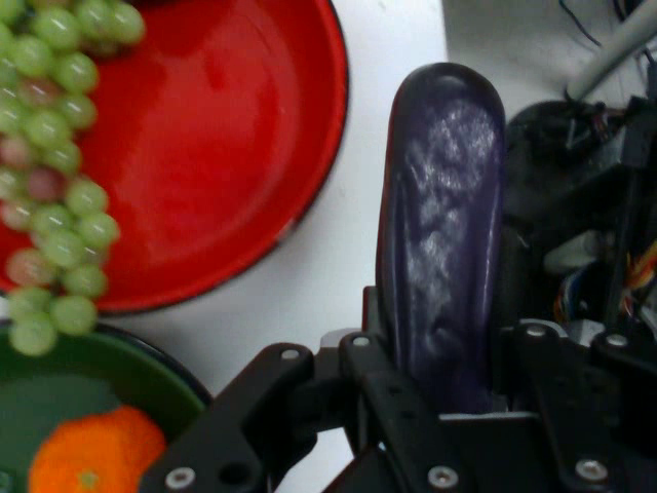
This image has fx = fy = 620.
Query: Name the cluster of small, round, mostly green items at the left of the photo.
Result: A bunch of grapes
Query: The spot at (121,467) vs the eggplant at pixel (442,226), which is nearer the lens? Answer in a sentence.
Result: The spot at (121,467) and the eggplant at pixel (442,226) differ in depth, and the closer of them is the eggplant at pixel (442,226).
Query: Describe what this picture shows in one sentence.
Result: A black robotic gripper holds a dark purple eggplant beside a red plate with green grapes and a green bowl containing an orange fruit.
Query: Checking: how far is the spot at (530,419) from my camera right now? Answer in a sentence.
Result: From the viewpoint of this photo, the spot at (530,419) is 0.118 m away.
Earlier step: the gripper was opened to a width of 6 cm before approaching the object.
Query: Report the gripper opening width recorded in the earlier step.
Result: The gripper was opened to a width of 6 cm.
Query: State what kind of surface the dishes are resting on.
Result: A white tabletop
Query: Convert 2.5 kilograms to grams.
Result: 2500 grams
